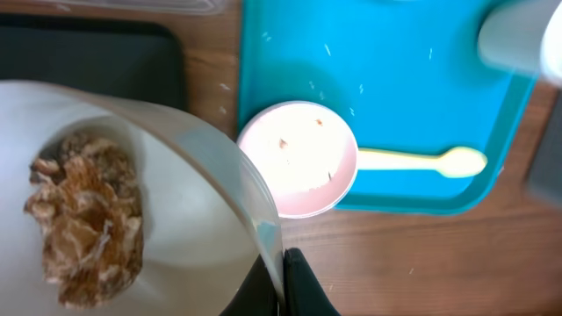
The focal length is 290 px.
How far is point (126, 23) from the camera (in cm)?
26.6
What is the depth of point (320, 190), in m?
0.310
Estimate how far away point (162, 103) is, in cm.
28.9
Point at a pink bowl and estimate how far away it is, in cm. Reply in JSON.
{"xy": [301, 204], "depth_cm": 30.8}
